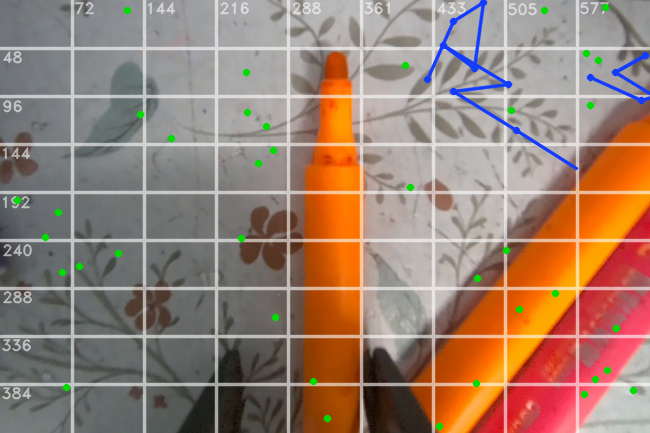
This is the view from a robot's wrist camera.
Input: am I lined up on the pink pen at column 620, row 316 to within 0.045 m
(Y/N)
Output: N
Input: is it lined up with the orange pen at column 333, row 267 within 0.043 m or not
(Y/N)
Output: Y
